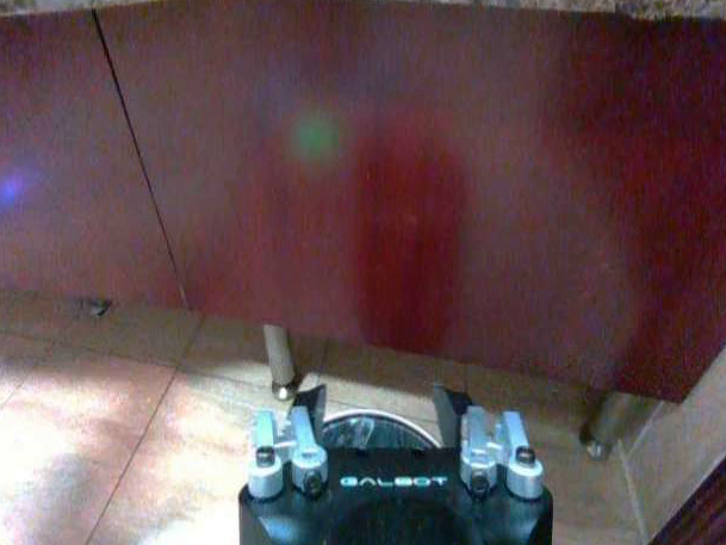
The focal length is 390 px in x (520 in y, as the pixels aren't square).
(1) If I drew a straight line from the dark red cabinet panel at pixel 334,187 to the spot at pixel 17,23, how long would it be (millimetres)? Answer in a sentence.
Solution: That's roughly 381mm.
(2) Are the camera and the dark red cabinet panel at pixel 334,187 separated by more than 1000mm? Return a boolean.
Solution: false
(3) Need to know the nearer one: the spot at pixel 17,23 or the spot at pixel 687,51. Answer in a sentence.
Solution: The spot at pixel 687,51 is closer.
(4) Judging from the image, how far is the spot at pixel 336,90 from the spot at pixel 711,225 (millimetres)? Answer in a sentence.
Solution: It comes to 411mm.
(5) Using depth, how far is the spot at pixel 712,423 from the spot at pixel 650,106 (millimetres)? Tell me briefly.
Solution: Close to 355mm.
